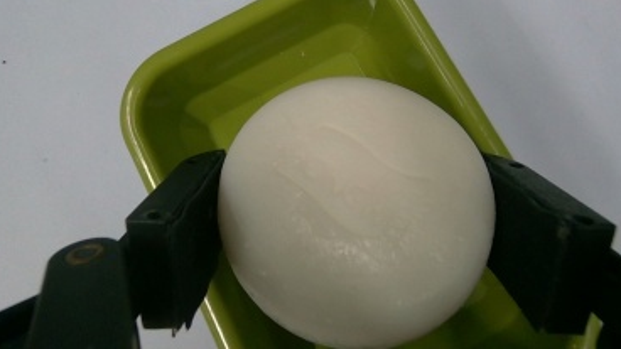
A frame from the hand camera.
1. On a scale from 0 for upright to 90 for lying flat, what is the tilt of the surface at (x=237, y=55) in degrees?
12
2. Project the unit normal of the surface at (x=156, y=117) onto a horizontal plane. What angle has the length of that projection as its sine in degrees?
74
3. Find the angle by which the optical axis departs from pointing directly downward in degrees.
6
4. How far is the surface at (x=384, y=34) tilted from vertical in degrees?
9
